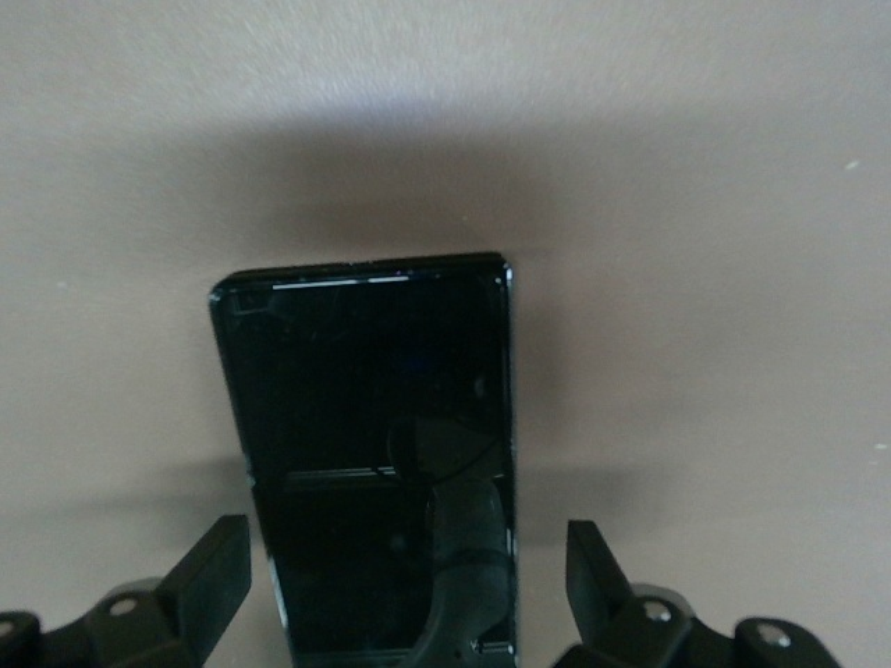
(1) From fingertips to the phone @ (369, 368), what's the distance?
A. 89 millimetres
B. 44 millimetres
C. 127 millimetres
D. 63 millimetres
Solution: D
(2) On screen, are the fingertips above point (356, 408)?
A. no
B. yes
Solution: A
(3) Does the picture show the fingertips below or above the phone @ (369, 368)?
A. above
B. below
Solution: B
